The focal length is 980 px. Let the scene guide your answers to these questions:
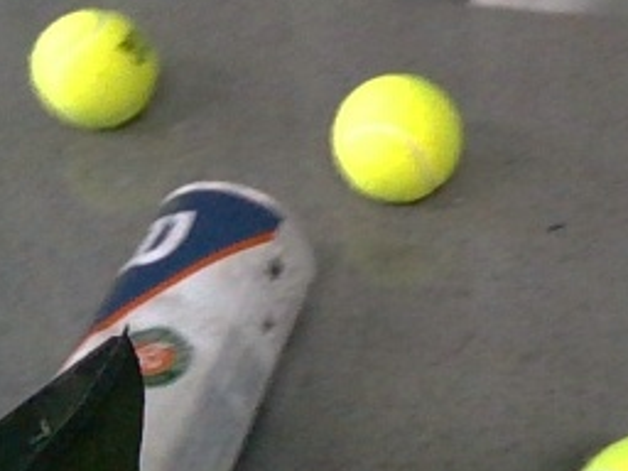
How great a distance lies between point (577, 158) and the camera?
543 mm

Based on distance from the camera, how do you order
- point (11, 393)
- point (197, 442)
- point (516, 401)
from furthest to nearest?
point (11, 393)
point (516, 401)
point (197, 442)

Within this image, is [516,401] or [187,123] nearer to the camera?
[516,401]

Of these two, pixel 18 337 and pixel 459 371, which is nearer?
pixel 459 371

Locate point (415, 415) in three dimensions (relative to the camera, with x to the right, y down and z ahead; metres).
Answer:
(0.044, 0.077, 0.425)

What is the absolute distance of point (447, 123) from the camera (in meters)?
0.50

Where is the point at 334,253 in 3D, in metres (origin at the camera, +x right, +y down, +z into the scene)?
(0.012, 0.009, 0.505)

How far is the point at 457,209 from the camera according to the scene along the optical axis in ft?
1.71

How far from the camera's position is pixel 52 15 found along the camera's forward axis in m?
0.71

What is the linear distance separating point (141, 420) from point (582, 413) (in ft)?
1.12

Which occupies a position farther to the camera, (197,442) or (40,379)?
(40,379)

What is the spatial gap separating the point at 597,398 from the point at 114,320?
0.20m

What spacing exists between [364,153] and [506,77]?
0.16 metres

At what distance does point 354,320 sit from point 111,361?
14.77 inches

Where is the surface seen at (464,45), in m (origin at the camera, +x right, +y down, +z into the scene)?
(0.101, -0.128, 0.644)

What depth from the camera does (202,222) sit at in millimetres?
422

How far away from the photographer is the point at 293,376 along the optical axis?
448 millimetres

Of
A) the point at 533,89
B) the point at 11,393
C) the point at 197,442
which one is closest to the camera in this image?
the point at 197,442

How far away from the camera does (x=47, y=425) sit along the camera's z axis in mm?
88

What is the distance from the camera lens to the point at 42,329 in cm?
48.3

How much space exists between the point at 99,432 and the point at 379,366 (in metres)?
0.36

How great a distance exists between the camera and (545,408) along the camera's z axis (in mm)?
420

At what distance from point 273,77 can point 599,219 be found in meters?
0.24
